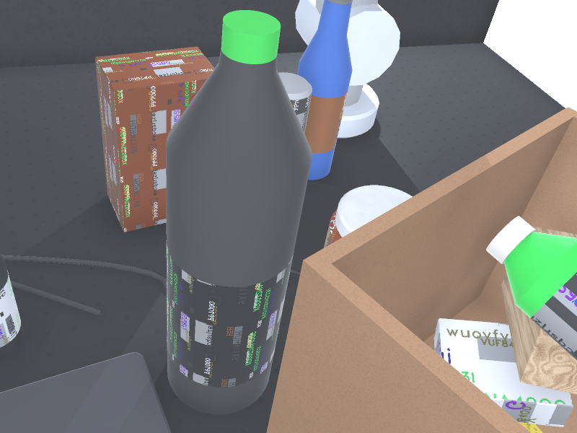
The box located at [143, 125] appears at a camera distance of 54cm.
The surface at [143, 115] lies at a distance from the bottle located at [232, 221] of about 24cm.
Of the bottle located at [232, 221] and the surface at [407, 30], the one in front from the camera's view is the bottle located at [232, 221].
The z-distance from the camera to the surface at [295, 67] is 94cm.
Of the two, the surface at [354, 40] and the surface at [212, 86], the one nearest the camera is the surface at [212, 86].
